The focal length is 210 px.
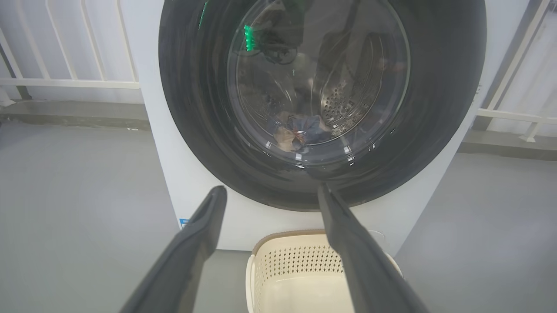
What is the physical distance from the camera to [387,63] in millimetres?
333

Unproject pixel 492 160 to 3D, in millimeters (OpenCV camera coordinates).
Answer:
(1271, -33, 1232)

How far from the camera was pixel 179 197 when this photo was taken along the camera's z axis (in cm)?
49.6

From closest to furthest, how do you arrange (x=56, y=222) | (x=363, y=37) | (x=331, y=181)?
(x=363, y=37) < (x=331, y=181) < (x=56, y=222)

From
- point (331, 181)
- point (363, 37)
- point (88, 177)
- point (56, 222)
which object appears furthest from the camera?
point (88, 177)

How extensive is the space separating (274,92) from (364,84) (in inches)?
5.98

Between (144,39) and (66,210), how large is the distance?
75.2 cm

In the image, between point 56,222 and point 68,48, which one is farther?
point 68,48

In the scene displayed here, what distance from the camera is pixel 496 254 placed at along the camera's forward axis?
2.144 feet

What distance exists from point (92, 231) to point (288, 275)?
2.067 ft

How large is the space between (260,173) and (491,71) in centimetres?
42.1

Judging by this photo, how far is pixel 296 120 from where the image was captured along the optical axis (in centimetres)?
40.2

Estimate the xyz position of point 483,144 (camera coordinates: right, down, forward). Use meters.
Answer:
(1.218, -0.127, 1.236)

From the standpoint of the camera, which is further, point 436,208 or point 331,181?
point 436,208

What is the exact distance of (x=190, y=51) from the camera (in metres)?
0.312

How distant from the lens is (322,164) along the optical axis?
0.437 metres

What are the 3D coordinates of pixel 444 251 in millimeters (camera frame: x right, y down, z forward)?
(523, 275, 661)

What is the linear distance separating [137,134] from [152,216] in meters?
0.760

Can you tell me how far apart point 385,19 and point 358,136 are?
7.49 inches

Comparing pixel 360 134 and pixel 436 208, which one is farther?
pixel 436 208

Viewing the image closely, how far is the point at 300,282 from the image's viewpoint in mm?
548

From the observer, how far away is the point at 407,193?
458 mm

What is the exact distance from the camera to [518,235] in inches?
28.68
